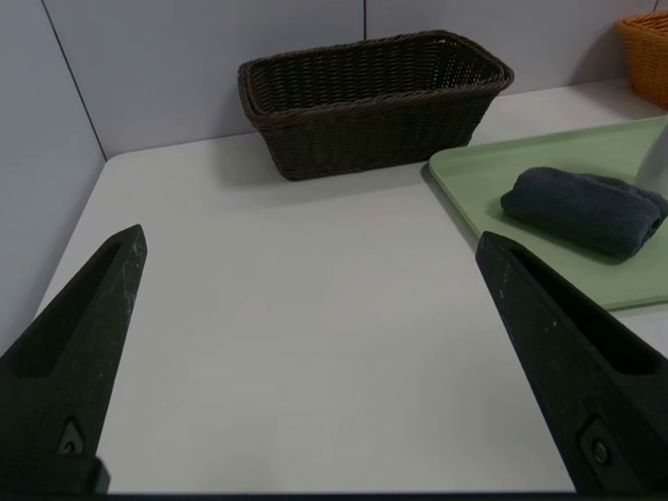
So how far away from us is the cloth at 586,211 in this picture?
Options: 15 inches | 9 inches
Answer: 15 inches
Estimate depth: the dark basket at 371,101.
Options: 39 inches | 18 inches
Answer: 18 inches
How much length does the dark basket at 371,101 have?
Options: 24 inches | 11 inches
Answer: 11 inches
